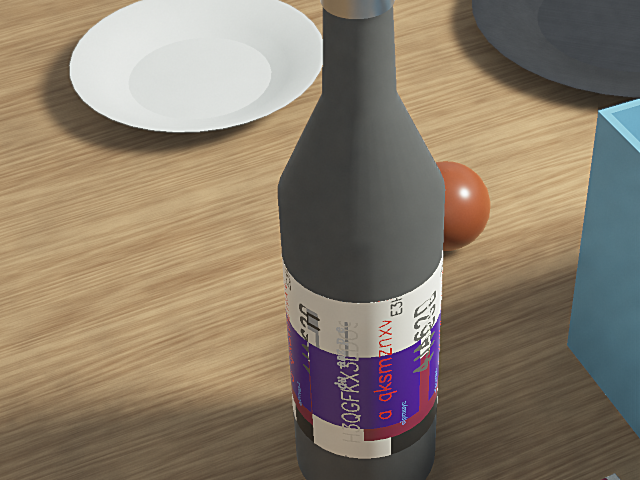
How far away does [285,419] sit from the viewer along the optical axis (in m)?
0.727

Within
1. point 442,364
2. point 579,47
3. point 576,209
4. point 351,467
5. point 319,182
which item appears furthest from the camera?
point 579,47

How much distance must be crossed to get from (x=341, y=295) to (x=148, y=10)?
0.509 meters

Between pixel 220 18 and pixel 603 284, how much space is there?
0.448 m

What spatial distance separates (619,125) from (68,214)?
39.3 centimetres

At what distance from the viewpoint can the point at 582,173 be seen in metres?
0.881

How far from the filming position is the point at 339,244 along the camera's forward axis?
0.559m

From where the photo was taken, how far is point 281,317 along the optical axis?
78.7cm

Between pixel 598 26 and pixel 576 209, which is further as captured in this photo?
pixel 598 26

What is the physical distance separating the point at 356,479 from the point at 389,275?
0.144 m

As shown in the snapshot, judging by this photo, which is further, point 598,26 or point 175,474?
point 598,26

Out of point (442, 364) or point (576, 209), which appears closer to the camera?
point (442, 364)

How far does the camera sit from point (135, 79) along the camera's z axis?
0.977 m

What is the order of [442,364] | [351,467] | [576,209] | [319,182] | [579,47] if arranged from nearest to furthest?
[319,182]
[351,467]
[442,364]
[576,209]
[579,47]

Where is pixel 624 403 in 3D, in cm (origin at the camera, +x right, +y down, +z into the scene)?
(16.8, 9.0, 71.3)

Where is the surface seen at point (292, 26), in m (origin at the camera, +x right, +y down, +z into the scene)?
(-0.021, -0.165, 0.998)

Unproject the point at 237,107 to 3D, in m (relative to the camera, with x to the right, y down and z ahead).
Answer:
(-0.060, -0.097, 0.945)

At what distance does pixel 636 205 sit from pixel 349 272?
0.163m

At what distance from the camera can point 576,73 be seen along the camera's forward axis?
948mm

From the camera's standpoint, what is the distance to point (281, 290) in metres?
0.805

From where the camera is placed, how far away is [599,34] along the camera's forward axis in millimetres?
1001

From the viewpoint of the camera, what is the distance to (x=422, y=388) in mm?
637

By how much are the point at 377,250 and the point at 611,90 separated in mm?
422
